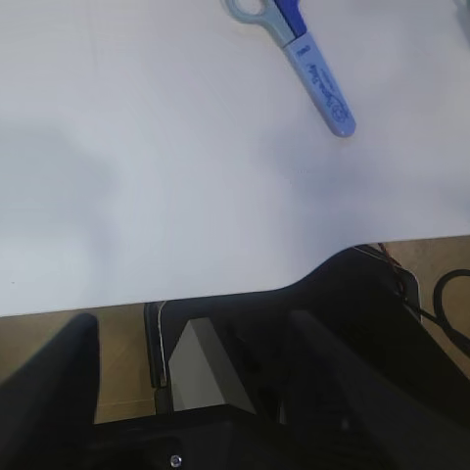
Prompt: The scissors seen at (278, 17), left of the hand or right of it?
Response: Right

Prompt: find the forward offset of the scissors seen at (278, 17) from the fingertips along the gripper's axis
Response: 22 centimetres

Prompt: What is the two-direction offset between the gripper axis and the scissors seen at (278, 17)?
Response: 5 centimetres right, then 8 centimetres up

